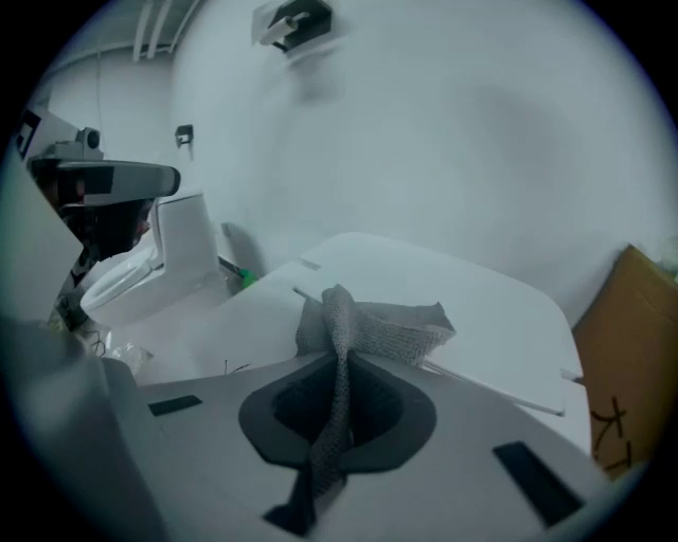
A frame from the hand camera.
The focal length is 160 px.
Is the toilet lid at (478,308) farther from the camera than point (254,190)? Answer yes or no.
no
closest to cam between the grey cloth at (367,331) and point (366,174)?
the grey cloth at (367,331)
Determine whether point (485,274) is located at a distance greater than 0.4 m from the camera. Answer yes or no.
no
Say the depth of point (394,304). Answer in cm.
15.7 cm
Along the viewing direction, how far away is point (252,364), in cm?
10.8 cm
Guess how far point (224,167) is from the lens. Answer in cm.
63.3 cm
